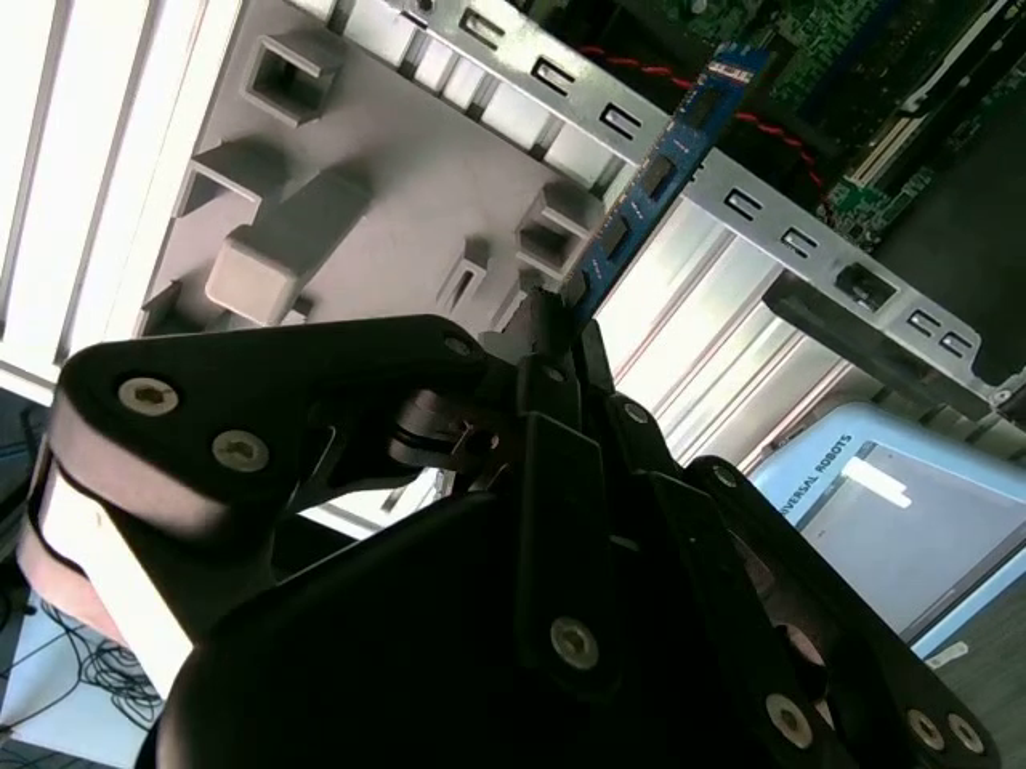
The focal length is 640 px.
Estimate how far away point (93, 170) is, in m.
0.350
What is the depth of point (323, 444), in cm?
9.8
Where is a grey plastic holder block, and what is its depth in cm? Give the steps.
Location: (294, 68)
Edge pixels: (254, 58), (330, 87)
Size in the image = sqrt((330 - 254)^2 + (87 - 58)^2) = 81 px
Real size ≈ 3.9 cm
Distance from the camera = focal length * real size / size in the image = 640 * 3.9 / 81 = 30.8 cm
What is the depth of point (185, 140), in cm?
34.1
